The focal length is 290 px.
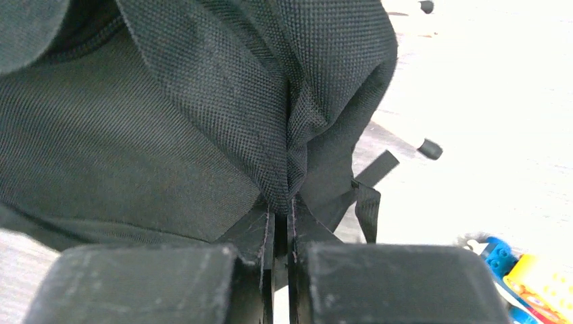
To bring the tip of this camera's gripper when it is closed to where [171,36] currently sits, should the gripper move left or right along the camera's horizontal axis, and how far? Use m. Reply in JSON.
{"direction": "left", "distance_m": 0.031}

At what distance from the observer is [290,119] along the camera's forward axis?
110mm

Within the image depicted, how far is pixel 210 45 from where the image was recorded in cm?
9.1

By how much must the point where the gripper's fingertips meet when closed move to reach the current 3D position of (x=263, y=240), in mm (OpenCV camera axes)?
(-4, 5, -67)

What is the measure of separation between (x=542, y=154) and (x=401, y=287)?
49.6cm

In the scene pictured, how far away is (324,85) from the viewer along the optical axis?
10.2 centimetres

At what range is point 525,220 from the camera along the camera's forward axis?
1.223ft

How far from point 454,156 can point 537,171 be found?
0.11 metres

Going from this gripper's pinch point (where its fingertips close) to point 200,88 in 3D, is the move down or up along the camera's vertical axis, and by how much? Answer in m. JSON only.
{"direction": "up", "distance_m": 0.040}

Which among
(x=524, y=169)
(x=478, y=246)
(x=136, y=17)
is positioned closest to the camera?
(x=136, y=17)

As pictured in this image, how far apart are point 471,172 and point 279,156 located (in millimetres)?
383

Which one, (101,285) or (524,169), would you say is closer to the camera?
(101,285)

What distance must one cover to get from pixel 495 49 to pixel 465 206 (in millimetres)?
255

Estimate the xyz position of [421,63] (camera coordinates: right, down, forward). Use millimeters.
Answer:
(205, -154, 446)

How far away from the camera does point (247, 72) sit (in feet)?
0.32

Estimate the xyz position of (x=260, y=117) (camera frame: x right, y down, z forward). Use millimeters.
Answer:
(-9, -15, 100)

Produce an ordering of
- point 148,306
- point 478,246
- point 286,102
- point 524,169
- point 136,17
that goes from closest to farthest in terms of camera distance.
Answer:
point 148,306
point 136,17
point 286,102
point 478,246
point 524,169

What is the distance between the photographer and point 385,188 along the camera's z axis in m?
0.39

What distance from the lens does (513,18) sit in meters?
0.46

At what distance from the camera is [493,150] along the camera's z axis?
401 millimetres

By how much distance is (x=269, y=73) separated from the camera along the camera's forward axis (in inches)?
4.02

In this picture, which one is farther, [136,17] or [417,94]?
[417,94]

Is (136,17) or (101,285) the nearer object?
(101,285)

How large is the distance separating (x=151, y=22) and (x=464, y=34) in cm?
51.6

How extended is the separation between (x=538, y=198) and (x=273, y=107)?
1.437ft

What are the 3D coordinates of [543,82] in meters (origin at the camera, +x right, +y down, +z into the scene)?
(0.376, -0.119, 0.426)

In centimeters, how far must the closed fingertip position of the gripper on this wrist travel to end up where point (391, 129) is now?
25.2
